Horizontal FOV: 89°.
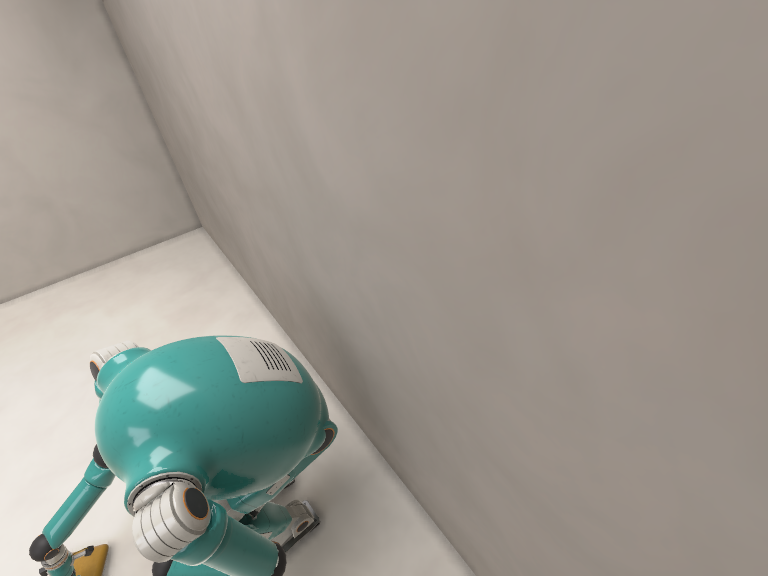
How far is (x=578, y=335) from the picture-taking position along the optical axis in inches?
17.72

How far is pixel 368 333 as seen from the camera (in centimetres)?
102.6

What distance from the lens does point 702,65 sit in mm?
259

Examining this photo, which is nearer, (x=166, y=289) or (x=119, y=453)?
(x=119, y=453)

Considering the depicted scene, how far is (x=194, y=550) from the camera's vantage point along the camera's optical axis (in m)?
0.715

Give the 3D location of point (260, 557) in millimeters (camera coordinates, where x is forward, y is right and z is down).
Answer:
(855, -269, 588)

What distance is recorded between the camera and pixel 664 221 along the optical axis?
12.64 inches

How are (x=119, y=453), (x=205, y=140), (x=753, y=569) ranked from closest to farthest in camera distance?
(x=753, y=569), (x=119, y=453), (x=205, y=140)

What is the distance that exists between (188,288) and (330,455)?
1463 mm

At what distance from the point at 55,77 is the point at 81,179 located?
0.548 metres

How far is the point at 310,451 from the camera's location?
1066 mm

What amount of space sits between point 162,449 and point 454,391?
0.579 m

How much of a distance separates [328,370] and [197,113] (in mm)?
1109

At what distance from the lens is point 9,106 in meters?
2.021

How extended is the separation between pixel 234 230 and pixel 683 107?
6.286 ft

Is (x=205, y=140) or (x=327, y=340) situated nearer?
(x=327, y=340)

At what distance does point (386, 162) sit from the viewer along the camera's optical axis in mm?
606

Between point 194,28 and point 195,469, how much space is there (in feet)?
3.602

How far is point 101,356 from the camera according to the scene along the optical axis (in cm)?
96.9

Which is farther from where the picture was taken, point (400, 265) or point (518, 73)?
point (400, 265)

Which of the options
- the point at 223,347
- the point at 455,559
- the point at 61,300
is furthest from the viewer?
the point at 61,300

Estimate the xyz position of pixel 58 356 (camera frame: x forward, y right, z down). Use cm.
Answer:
(206.2, -171.2, 36.0)

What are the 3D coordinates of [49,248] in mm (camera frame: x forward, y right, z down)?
(2433, -2076, -245)
